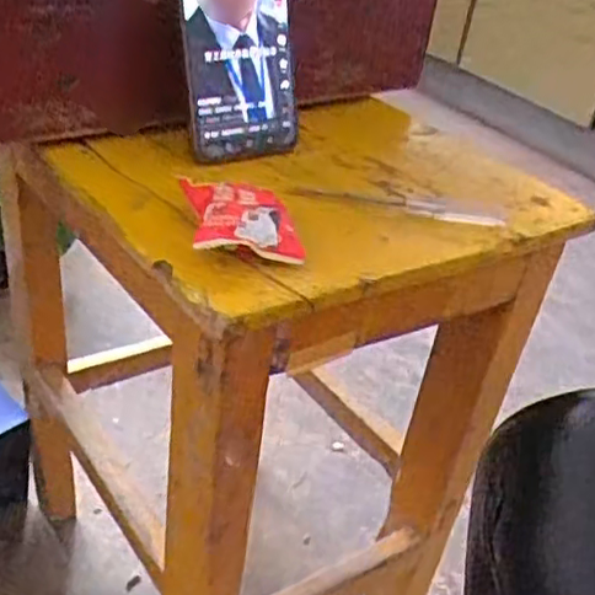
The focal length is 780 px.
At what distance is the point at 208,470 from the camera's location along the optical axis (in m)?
0.408

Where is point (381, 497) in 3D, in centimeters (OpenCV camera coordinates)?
(10.3, 24.5, 95.9)

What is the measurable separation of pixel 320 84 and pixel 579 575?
0.407 m

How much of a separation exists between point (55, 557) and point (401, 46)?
1.941 ft

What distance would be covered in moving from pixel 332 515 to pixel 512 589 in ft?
1.553

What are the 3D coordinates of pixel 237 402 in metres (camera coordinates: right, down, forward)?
(-0.030, 0.052, 0.387)

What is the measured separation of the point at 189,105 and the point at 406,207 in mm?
143

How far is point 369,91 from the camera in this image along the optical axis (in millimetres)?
656

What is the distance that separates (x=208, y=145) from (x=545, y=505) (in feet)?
0.946

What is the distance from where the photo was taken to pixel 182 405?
41.9 cm

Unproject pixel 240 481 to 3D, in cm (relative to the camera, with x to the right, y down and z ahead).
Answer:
(-3.1, 10.0, 42.1)

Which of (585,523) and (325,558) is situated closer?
(585,523)

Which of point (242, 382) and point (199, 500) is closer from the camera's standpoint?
point (242, 382)

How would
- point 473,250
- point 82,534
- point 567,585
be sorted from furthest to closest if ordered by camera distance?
1. point 82,534
2. point 567,585
3. point 473,250

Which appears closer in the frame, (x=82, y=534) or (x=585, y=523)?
(x=585, y=523)

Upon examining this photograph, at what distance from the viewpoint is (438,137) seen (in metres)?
0.571

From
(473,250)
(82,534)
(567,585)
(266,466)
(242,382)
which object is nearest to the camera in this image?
(242,382)

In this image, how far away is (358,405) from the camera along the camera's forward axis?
120.6 cm

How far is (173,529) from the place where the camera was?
1.532ft

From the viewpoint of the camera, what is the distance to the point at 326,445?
40.48 inches

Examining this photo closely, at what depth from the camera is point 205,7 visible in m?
0.485

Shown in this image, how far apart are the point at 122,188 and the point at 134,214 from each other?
33 mm

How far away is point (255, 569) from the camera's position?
827mm
